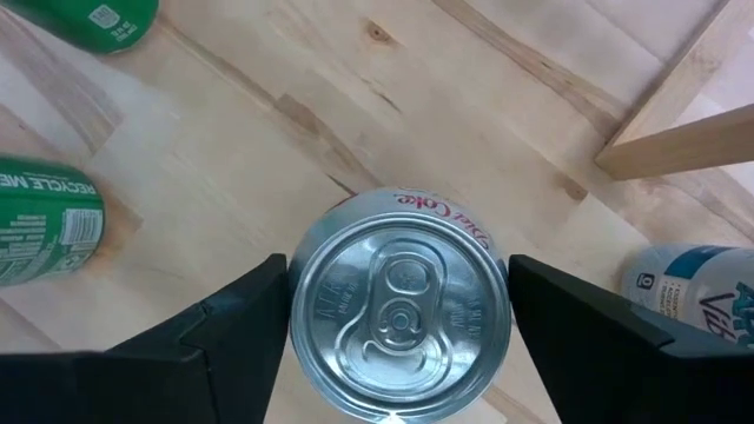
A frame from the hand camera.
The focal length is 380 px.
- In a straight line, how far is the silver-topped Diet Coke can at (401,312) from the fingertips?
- Estimated at 0.6 in.
